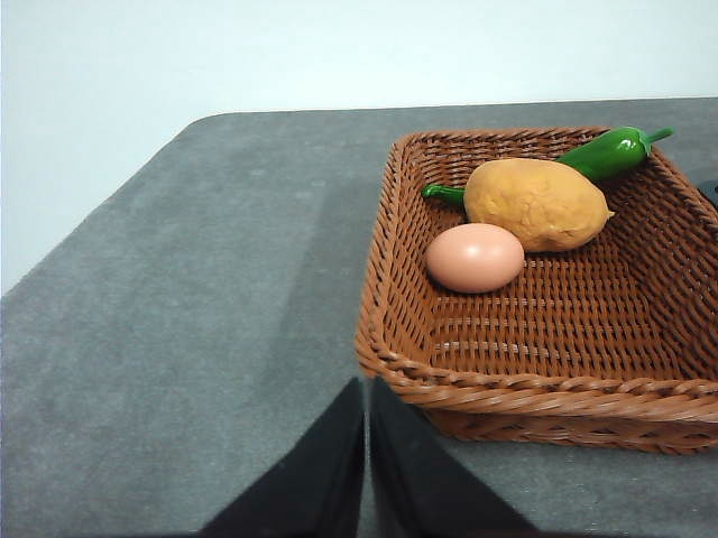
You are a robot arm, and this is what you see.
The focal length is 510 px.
Width of the pale egg-shaped fruit located at 472,258 please. (Unit: mm) Roughly is fine.
=> 58 millimeters
